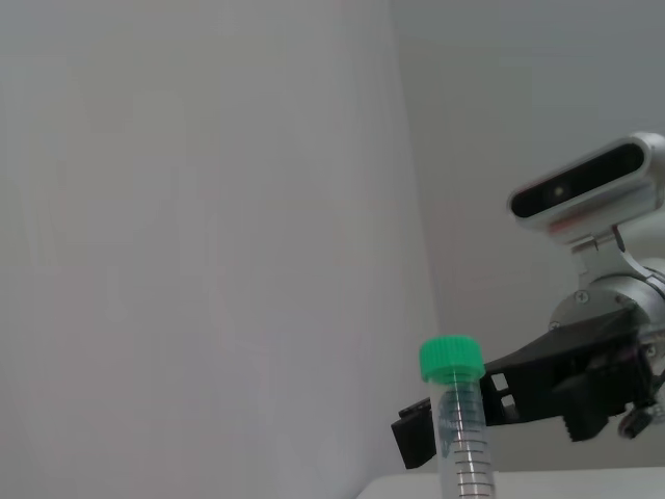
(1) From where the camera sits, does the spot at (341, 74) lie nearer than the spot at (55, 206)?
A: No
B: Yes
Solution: A
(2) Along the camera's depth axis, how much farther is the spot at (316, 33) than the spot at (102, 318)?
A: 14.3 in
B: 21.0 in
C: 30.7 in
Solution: A
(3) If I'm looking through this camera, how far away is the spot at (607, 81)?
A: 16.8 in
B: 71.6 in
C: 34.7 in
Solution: C
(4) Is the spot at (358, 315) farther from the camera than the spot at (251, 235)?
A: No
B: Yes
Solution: B
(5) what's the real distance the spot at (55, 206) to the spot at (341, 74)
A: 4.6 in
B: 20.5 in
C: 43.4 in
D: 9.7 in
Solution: B
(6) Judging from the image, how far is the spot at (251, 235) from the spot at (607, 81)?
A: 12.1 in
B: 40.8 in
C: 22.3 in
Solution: C
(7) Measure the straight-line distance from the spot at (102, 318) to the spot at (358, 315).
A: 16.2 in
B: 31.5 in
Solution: A
